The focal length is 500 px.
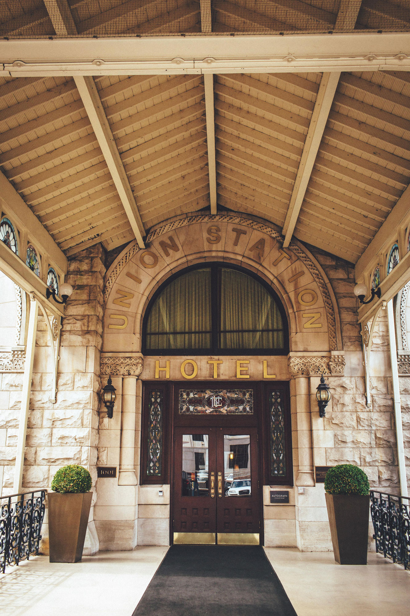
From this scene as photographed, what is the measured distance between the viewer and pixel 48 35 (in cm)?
471

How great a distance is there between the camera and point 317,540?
8.33m

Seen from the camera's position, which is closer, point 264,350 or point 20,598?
point 20,598

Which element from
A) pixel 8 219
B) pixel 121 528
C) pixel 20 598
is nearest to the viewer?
pixel 20 598

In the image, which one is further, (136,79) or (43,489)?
(43,489)

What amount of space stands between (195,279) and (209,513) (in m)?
4.43

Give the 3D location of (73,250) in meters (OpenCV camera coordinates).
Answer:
(-2.44, -1.07, 9.39)

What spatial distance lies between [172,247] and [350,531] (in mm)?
5846

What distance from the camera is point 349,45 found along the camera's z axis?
445 centimetres

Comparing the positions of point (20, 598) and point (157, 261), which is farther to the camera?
point (157, 261)

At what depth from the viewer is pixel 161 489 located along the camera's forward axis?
9.09 m

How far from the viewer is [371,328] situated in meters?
8.61

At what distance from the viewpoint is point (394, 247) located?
24.7ft

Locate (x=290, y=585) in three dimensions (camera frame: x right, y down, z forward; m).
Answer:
(1.06, 3.43, 6.23)

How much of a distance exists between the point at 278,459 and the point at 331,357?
6.96ft

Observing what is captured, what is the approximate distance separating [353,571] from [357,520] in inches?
26.3

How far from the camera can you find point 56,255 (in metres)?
8.88

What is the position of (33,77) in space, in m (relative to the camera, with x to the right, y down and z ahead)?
(-2.02, -2.71, 5.93)

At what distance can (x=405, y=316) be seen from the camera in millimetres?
9594

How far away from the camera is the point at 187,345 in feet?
32.3

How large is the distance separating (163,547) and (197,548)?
0.60 m

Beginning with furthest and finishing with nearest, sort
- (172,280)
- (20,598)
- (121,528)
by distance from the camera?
(172,280)
(121,528)
(20,598)

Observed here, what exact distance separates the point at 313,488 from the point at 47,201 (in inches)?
253
